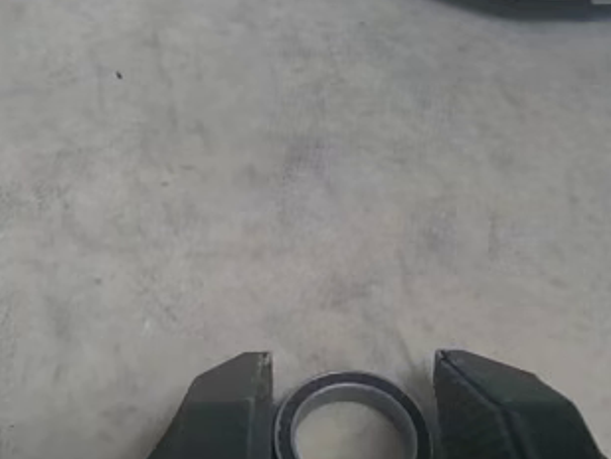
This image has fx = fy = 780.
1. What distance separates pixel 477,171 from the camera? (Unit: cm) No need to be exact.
13 centimeters
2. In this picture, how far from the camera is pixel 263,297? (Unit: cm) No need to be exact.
11 centimeters
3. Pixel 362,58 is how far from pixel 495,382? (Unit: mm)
80 millimeters
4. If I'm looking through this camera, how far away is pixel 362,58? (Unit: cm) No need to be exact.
15 centimeters
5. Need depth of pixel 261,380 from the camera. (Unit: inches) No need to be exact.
4 inches
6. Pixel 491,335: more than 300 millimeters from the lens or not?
Nope
